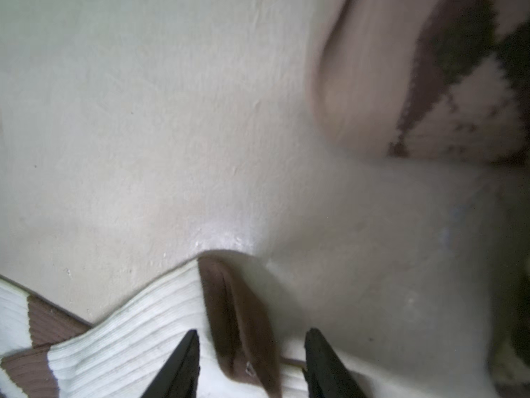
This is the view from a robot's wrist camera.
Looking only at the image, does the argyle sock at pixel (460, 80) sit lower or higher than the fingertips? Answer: higher
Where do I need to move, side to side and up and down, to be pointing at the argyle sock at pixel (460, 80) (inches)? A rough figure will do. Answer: right: 2 inches, up: 3 inches
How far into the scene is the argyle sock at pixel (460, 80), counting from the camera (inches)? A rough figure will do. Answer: 2 inches
